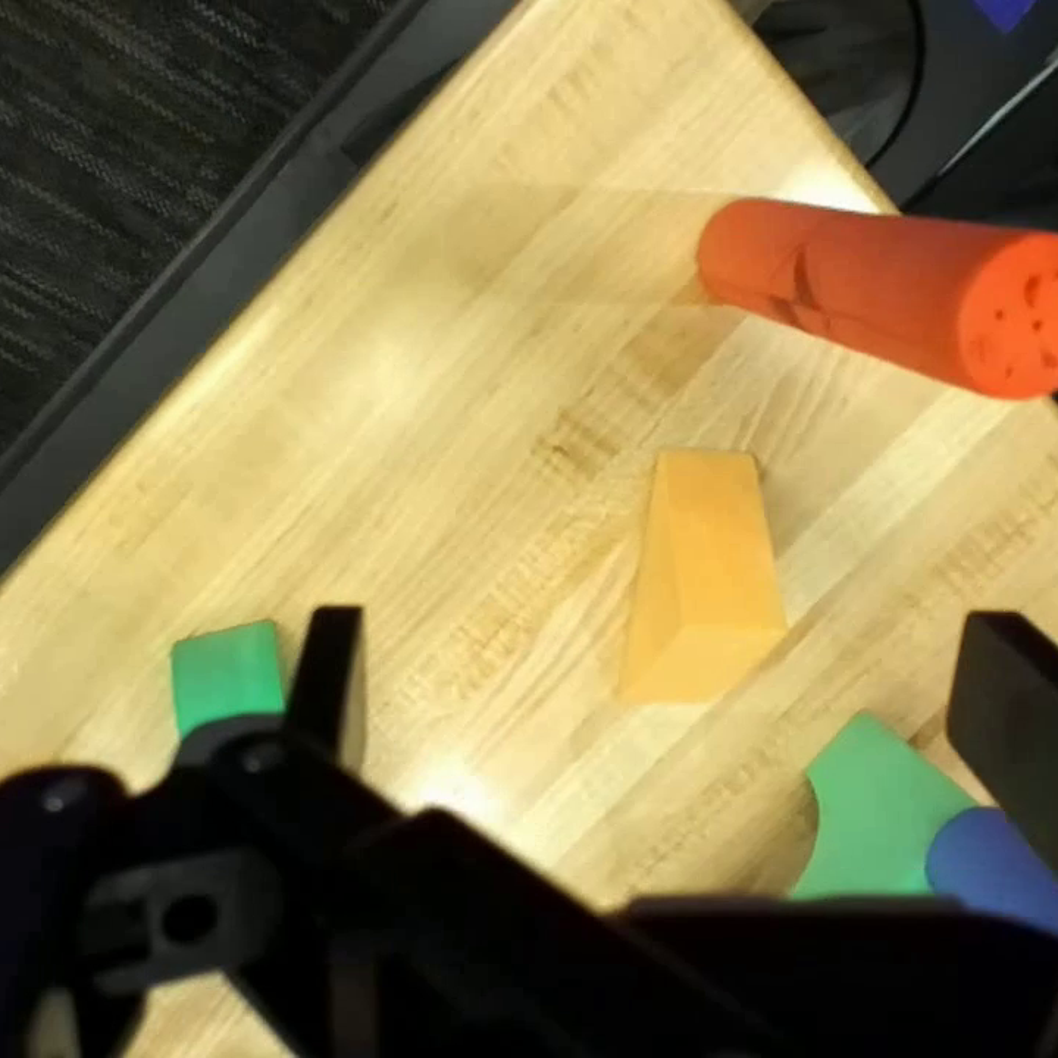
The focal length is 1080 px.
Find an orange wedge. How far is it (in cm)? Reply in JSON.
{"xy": [707, 573], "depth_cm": 37.1}
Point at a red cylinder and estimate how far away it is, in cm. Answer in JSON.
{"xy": [892, 296], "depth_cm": 25.7}
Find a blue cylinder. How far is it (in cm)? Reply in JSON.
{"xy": [1001, 867], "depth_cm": 35.0}
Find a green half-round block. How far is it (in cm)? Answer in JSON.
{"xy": [228, 676], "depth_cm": 36.8}
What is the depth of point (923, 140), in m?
0.900
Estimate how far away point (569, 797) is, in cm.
43.6
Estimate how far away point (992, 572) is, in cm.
43.8
